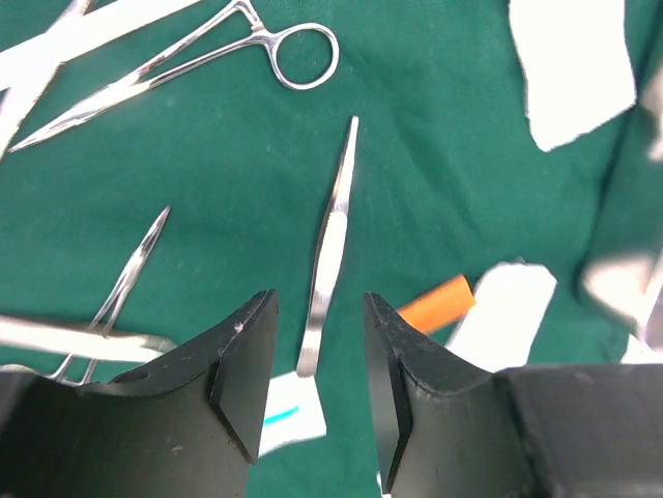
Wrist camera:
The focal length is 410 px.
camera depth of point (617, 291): 22.4 centimetres
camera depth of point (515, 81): 19.1 centimetres
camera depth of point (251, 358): 10.7 centimetres
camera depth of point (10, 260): 16.3 centimetres
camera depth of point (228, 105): 16.3 centimetres
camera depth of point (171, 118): 16.0 centimetres
